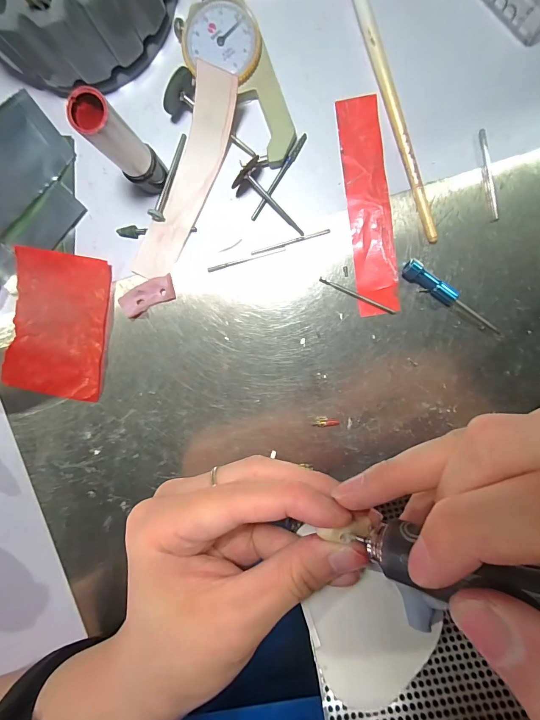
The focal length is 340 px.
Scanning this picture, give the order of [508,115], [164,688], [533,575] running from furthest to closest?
1. [508,115]
2. [164,688]
3. [533,575]

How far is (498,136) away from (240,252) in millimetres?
142

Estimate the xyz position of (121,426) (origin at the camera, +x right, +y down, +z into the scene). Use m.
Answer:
(-0.089, 0.040, 0.201)

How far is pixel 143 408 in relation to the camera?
0.648ft

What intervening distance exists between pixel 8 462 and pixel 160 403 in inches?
4.23

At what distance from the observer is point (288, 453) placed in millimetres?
194

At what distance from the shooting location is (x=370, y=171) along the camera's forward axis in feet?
0.561

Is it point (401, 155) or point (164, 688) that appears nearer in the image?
point (164, 688)

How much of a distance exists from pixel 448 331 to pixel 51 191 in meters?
0.229

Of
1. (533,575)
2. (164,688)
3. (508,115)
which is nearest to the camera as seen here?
(533,575)

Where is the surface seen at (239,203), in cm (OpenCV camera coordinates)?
(-1.6, -8.5, 18.1)

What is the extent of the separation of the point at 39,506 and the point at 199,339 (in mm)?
150

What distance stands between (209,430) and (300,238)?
12.0cm

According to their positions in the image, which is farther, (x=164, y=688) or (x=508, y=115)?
(x=508, y=115)

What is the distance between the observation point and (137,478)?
204 millimetres

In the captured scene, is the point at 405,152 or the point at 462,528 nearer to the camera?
the point at 462,528

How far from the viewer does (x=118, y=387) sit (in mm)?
198

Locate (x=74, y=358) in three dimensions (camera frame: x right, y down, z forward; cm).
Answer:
(-11.5, -0.1, 19.7)

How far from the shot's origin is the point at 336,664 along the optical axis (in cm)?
16.2

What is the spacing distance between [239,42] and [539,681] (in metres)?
0.253

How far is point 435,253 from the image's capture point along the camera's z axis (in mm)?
176

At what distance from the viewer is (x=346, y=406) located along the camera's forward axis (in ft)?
0.620

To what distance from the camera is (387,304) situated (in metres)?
0.180
